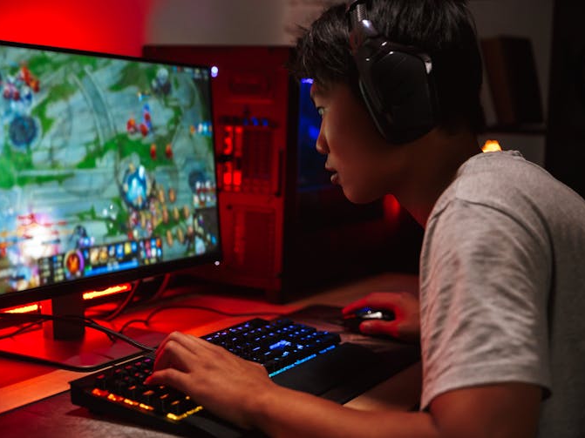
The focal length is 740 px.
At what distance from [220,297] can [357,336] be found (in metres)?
0.38

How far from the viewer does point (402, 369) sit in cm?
105

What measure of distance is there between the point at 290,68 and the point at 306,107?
45 cm

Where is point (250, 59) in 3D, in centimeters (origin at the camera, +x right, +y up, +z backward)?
(-8, 32, -146)

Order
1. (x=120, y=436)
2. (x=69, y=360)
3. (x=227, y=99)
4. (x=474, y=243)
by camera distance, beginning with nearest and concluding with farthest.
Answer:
(x=474, y=243)
(x=120, y=436)
(x=69, y=360)
(x=227, y=99)

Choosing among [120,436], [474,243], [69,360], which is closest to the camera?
[474,243]

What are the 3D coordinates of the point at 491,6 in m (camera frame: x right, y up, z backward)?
(0.68, 0.72, -2.50)

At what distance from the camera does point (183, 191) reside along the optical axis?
131 centimetres

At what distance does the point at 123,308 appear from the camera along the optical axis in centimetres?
136

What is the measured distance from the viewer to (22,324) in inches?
49.2

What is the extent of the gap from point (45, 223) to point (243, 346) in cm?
33

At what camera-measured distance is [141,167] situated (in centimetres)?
122

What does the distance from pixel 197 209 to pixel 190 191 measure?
4cm

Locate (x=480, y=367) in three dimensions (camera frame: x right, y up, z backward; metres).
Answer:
(0.16, -0.13, -0.64)

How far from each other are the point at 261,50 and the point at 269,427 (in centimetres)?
88

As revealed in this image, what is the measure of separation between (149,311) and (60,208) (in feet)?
1.21

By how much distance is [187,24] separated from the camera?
5.67ft

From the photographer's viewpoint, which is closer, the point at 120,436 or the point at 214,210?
the point at 120,436

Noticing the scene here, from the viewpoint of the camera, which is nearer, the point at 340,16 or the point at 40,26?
the point at 340,16

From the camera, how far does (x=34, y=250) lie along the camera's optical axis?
41.0 inches

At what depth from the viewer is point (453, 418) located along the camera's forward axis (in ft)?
2.12

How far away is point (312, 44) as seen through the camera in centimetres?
94

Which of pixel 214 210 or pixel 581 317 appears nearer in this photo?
pixel 581 317
